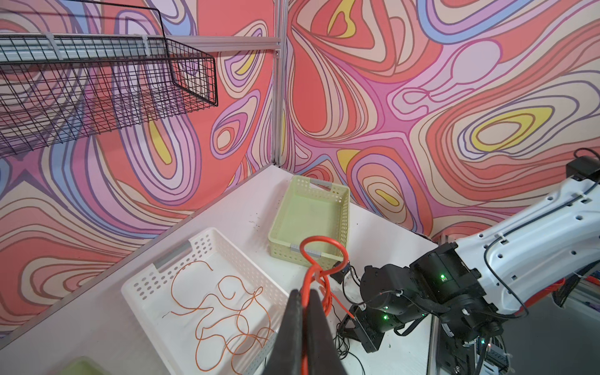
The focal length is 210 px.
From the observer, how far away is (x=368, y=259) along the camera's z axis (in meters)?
0.626

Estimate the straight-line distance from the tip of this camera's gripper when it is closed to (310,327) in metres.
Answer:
0.025

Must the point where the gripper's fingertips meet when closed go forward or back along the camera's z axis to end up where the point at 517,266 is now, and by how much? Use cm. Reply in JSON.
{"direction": "forward", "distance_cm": 20.3}

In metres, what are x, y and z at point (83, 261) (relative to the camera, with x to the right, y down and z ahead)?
(-0.515, 0.170, 0.492)

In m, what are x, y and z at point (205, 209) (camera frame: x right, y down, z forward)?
(-0.337, 0.084, 0.729)

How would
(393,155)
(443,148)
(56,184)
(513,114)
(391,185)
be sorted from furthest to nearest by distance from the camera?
(391,185)
(393,155)
(443,148)
(513,114)
(56,184)

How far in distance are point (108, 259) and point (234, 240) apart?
0.310 meters

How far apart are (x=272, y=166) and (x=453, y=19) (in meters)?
0.730

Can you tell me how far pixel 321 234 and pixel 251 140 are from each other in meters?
0.445

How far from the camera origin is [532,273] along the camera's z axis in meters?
0.325

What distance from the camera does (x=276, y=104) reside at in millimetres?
863

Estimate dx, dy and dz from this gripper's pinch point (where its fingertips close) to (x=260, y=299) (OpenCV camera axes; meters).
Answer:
(-0.098, 0.209, 0.411)

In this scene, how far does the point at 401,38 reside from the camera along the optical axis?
562 millimetres

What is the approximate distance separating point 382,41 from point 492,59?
26.3 centimetres

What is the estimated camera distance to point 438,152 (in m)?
0.632

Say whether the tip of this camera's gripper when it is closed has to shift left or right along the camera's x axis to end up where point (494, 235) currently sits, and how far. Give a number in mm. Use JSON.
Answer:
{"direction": "right", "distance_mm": 291}

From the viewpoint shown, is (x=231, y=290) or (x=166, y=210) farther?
(x=166, y=210)

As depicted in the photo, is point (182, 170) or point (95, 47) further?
point (182, 170)

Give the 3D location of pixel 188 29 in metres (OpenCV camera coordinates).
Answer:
(-0.278, -0.353, 0.511)

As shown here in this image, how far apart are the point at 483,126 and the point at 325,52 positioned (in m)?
0.499

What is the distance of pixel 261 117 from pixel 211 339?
0.685m

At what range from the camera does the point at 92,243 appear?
496 mm

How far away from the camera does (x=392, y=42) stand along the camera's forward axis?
0.576 m

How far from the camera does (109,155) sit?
18.51 inches

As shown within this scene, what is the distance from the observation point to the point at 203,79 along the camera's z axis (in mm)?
541

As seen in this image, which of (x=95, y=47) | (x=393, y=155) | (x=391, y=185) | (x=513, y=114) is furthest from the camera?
(x=391, y=185)

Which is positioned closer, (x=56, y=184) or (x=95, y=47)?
(x=95, y=47)
